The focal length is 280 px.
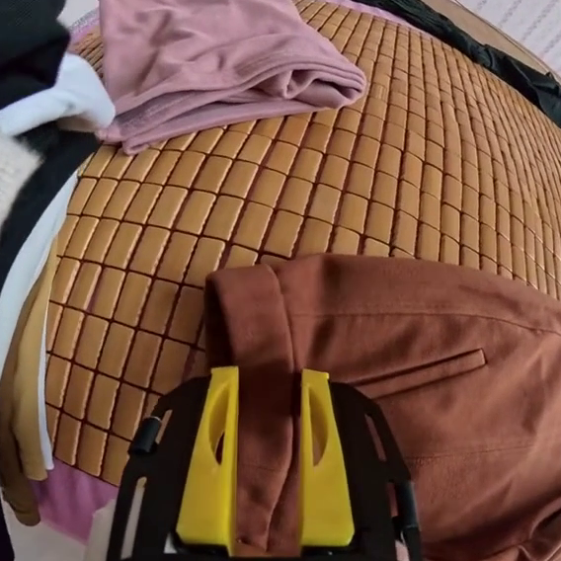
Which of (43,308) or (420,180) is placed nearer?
(43,308)

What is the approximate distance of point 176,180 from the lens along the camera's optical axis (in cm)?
27.2

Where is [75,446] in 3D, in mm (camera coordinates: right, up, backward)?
(-191, -137, -178)

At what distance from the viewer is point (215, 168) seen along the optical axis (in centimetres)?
27.9

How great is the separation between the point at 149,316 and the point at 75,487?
0.186 metres

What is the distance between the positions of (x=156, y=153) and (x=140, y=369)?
0.231m

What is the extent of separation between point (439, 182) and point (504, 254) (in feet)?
0.394

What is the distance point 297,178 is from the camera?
0.937 feet

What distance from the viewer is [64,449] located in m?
0.175

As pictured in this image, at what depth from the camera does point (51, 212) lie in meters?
0.160

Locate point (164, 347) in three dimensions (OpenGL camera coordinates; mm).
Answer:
(-98, -52, -216)

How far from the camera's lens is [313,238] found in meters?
0.259

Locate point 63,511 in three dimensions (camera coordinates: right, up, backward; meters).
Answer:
(-0.225, -0.211, -0.156)

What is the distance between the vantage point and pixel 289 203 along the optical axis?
0.272 meters

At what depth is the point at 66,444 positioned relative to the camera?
0.177m

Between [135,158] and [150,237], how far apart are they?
0.112m

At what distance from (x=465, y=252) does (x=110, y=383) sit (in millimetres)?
387

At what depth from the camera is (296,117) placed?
319 millimetres

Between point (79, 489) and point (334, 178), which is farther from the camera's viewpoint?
point (334, 178)

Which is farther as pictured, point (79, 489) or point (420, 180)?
point (420, 180)
